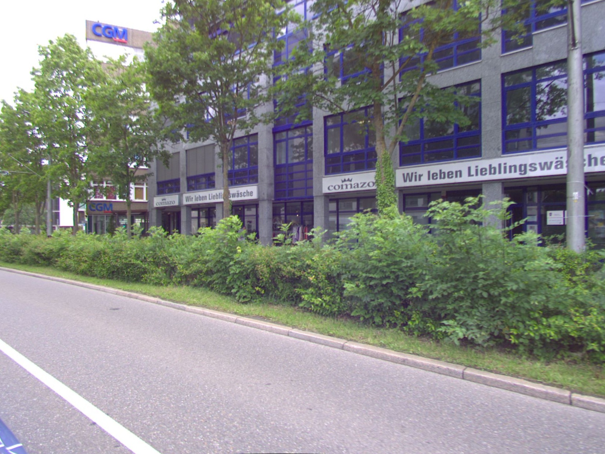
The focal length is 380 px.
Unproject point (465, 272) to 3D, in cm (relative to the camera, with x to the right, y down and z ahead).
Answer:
(204, 56, 486)

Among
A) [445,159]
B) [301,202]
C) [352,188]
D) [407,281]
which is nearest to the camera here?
[407,281]

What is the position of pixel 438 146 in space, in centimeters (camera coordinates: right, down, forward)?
(525, -304, 1495)

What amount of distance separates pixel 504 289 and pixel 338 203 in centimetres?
1628

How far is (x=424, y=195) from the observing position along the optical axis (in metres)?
17.8

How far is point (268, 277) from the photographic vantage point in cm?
695

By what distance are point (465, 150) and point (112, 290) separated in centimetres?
1268

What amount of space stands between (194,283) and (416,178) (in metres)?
10.0

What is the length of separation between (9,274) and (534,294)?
1757cm

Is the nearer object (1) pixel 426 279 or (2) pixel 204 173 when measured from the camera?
(1) pixel 426 279

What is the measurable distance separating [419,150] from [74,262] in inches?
525

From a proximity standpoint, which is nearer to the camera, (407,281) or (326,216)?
(407,281)

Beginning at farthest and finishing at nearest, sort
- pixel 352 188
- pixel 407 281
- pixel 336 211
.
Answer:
pixel 336 211 → pixel 352 188 → pixel 407 281

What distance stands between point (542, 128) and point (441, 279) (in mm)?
10481

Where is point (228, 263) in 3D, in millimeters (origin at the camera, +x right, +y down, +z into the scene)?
(-1495, 719, 7584)

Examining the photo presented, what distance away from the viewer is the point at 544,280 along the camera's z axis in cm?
431

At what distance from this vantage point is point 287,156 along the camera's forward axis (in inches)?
798

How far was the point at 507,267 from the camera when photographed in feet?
14.9

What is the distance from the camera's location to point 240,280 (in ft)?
24.0

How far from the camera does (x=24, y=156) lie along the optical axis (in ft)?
94.9

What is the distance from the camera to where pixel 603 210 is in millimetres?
15999

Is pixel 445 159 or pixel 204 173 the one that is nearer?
pixel 445 159

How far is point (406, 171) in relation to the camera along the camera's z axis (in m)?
15.3
